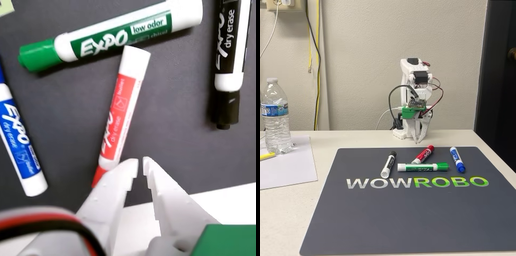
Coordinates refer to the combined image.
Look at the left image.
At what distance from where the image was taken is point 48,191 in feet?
0.473

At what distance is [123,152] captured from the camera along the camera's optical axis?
0.132 m

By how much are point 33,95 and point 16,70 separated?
0.92 inches

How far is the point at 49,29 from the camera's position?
3.90 inches

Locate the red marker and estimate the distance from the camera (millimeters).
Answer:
(120, 115), 106 millimeters

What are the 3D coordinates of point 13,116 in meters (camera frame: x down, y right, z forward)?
(-0.010, -0.097, 0.111)

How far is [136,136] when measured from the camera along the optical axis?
5.04 inches

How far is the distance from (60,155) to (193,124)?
13.3cm

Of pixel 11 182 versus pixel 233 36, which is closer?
pixel 233 36

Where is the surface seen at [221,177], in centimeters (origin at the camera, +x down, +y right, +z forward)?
(5.2, 9.8, 13.8)

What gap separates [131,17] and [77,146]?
4.51 inches

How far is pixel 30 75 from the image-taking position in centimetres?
10.9

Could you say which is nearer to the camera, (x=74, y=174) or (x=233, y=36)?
(x=233, y=36)

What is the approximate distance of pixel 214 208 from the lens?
0.145 metres

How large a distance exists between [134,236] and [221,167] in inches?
5.03

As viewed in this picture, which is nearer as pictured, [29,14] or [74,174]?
[29,14]

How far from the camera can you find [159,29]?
9.2 centimetres

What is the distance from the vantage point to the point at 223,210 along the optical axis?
146mm
